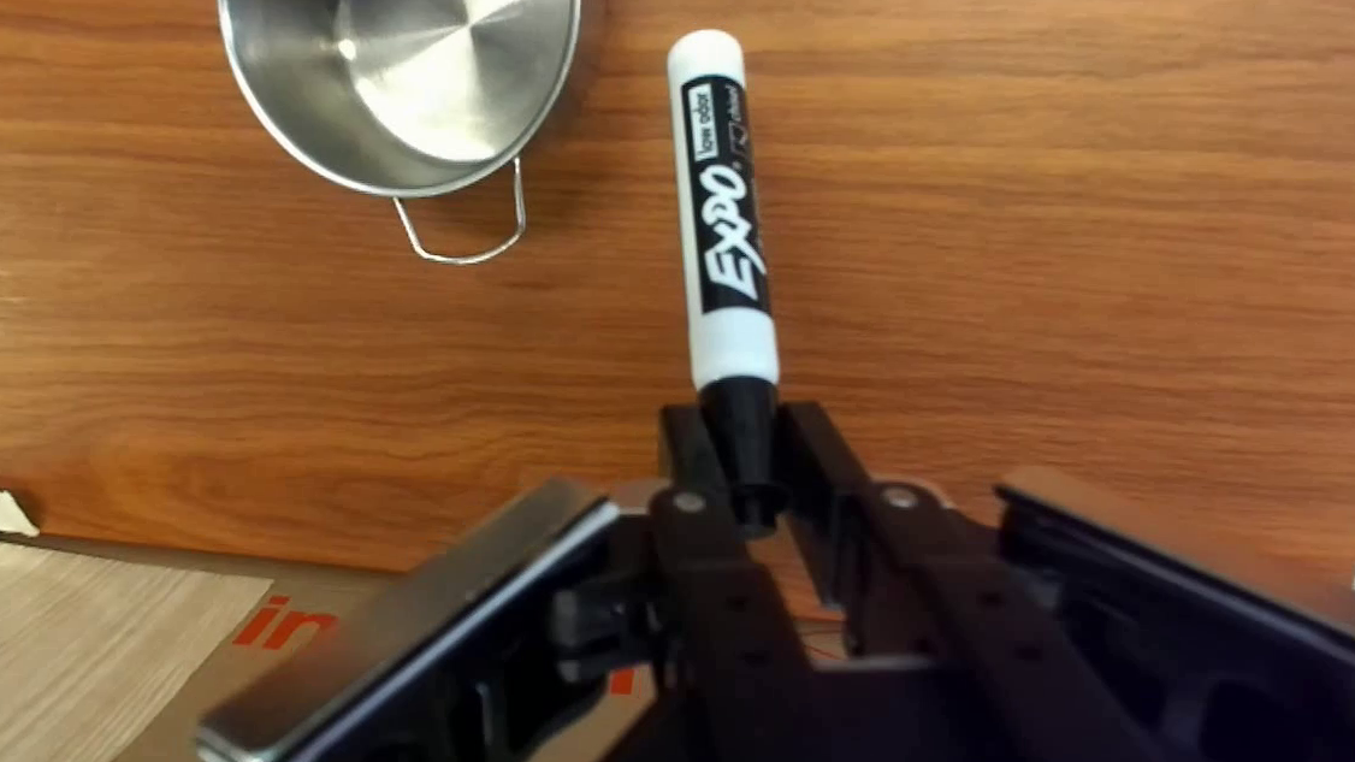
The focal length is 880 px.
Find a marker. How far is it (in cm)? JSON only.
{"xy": [731, 332], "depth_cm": 16.6}
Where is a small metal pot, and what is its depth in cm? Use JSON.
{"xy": [410, 34], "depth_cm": 28.8}
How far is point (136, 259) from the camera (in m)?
0.335
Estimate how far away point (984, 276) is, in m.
0.291
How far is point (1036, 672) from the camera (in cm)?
8.5
